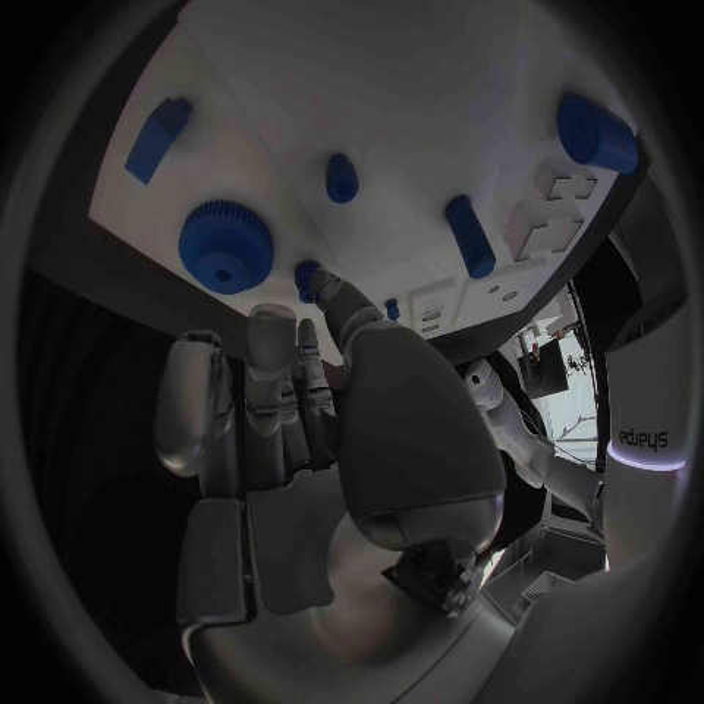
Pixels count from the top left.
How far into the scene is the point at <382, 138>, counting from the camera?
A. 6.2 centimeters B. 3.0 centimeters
A
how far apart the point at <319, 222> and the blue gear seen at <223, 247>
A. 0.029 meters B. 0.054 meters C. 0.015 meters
B
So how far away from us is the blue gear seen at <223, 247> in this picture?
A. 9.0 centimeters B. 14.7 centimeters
A
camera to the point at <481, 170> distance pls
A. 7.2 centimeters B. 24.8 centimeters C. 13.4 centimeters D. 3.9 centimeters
A
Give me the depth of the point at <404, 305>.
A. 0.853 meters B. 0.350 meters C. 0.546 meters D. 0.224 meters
D
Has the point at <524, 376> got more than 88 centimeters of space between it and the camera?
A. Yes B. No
A
